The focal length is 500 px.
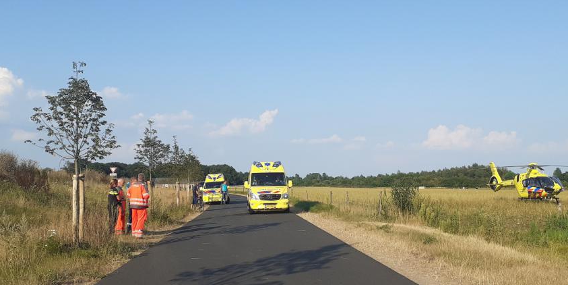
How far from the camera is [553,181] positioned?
35.4 metres

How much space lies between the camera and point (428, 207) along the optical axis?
2182 centimetres

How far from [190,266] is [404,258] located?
188 inches

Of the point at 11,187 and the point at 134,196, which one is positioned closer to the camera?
the point at 134,196

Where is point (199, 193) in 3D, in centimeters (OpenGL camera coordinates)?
(-557, -334, -3267)

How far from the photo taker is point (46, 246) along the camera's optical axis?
33.0ft

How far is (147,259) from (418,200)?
622 inches

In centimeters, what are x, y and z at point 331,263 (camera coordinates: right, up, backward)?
(98, -251, -1037)

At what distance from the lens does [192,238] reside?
15531 mm

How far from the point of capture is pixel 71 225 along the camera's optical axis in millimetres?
11824

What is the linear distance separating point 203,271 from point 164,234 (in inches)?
304

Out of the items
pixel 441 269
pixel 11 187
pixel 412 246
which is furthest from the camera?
pixel 11 187

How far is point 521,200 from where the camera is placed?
123ft

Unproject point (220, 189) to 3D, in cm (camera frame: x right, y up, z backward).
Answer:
(-523, -387, -4114)

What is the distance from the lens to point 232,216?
25.5m

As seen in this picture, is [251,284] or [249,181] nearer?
[251,284]

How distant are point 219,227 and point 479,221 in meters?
9.94

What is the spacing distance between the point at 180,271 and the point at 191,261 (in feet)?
3.89

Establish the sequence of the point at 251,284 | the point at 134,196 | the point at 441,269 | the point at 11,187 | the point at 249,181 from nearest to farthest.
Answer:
the point at 251,284 → the point at 441,269 → the point at 134,196 → the point at 11,187 → the point at 249,181

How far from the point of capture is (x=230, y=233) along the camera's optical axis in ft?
55.2

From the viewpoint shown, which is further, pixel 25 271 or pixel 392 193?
pixel 392 193

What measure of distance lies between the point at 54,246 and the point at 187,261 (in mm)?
2723

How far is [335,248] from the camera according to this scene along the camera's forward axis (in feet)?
41.5
